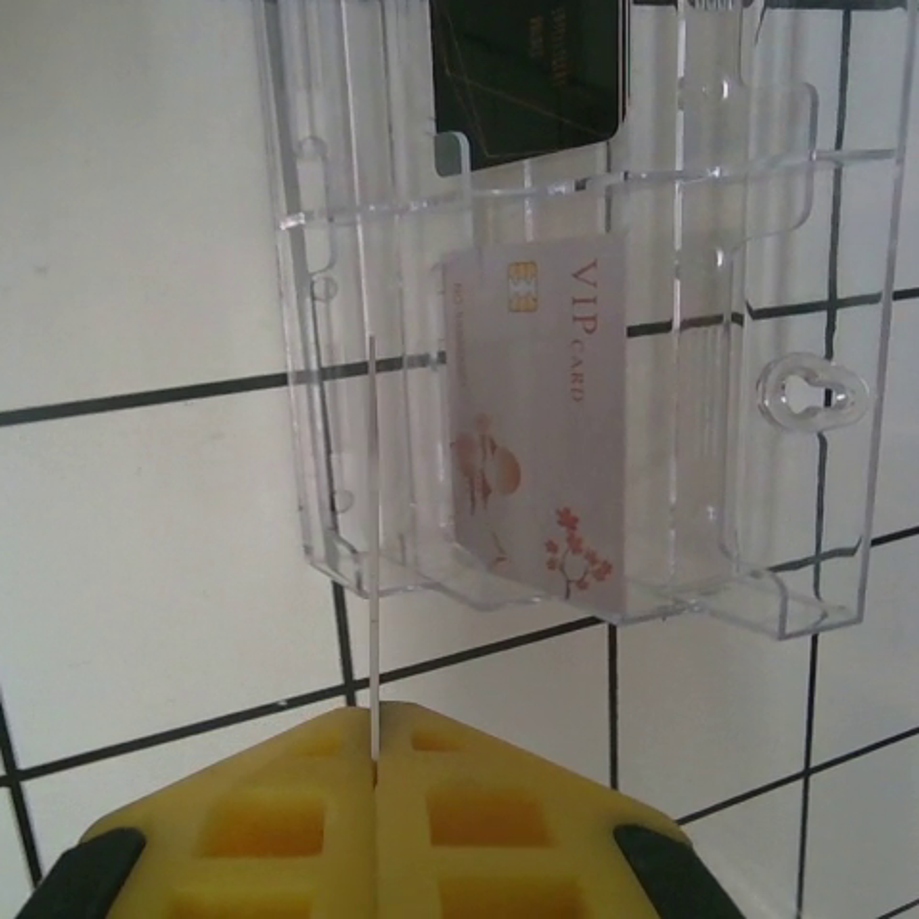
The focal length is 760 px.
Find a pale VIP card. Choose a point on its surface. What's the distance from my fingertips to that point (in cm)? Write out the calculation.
Where the fingertips would meet: pixel (372, 746), depth ~ 9.3 cm
Pale VIP card: pixel (537, 343), depth ~ 17.7 cm
Ahead = object depth - fingertip depth = 17.7 - 9.3 = 8.4 cm
Right of the fingertips ~ 4.0 cm
Down from the fingertips ~ -6.3 cm
Straight-line distance = sqrt(ahead**2 + right**2 + down**2) = sqrt(8.4**2 + 4.0**2 + (-6.3)**2) = 11.2 cm
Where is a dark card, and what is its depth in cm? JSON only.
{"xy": [529, 71], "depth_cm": 16.2}
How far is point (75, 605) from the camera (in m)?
0.206
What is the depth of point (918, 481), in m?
0.313
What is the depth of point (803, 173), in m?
0.262
